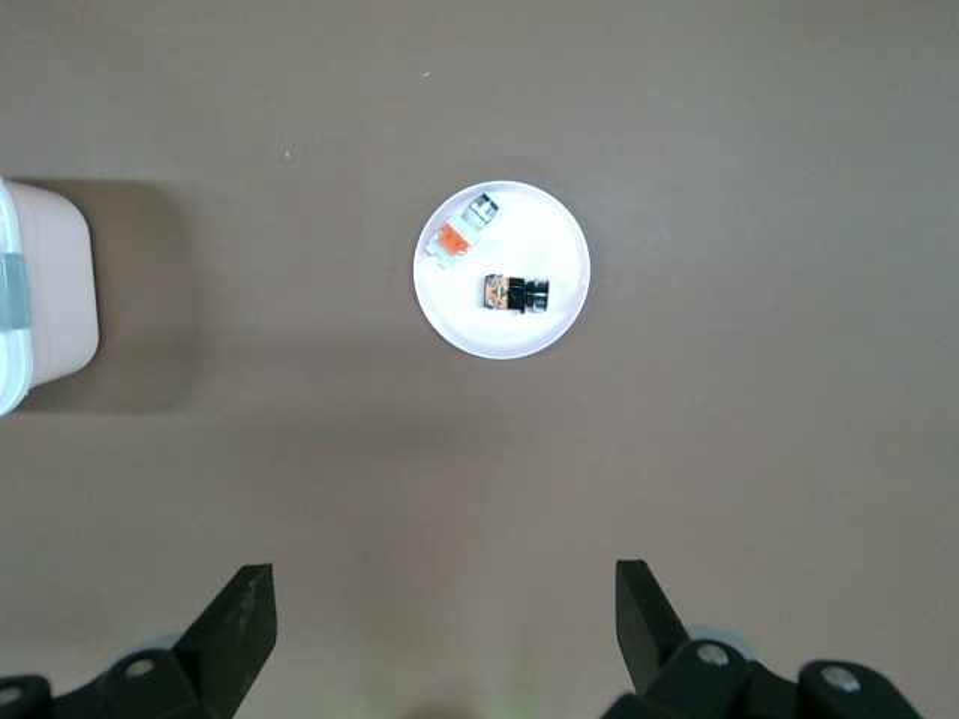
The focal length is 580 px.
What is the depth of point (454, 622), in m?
0.693
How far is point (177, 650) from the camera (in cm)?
11.5
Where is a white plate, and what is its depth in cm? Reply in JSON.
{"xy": [502, 324], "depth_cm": 63.0}
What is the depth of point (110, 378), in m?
0.657
